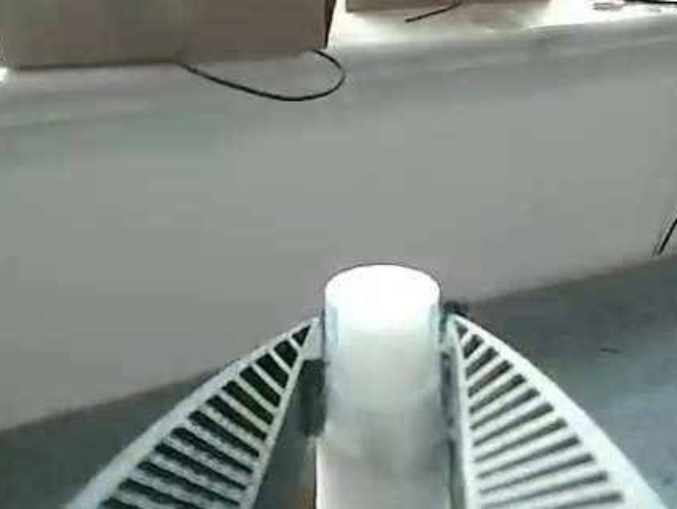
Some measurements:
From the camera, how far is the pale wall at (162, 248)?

20.0 in or so.

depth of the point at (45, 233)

Roughly 18.5 in.

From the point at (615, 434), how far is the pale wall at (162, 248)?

Best guess: 14.7 in.

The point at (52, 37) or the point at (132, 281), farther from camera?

The point at (132, 281), by depth.

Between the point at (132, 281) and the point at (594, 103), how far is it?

Around 15.4 in, point to point.

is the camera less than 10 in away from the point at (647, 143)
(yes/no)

no

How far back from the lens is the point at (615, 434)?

Somewhere near 22.3 in.

